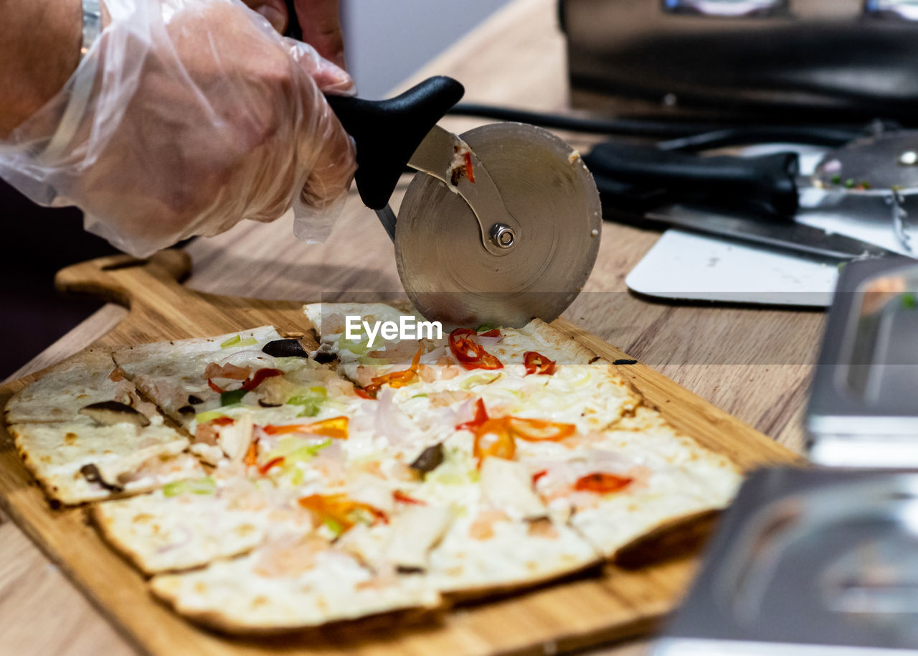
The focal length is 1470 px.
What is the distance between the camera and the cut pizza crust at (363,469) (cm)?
The depth is 68.3 cm.
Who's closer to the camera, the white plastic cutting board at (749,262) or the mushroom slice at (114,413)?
It's the mushroom slice.
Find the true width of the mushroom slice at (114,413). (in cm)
I'd put it at 1.3 cm.
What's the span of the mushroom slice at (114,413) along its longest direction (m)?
It's about 0.035 m long.
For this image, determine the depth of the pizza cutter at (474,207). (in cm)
Approximately 76.7 cm.
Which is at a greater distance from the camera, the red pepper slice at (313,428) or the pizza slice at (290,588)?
Looks like the red pepper slice.
